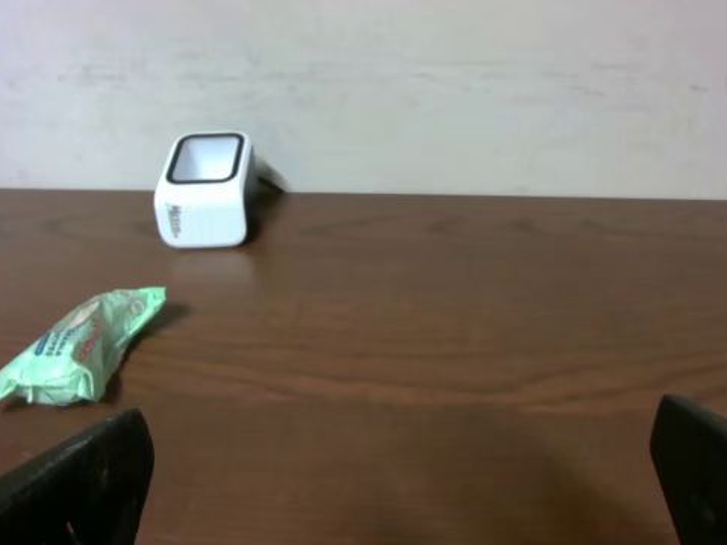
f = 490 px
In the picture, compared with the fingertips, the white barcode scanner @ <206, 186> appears higher.
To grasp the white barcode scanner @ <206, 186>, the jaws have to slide left.
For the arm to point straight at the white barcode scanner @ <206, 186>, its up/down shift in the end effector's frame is 5.1 centimetres down.
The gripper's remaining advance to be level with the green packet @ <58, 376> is 17.5 centimetres.
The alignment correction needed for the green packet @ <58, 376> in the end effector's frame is 20.9 centimetres left and 11.4 centimetres down.
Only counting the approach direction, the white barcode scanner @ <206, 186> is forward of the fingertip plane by 38.9 centimetres.
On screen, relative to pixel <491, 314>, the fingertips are lower.
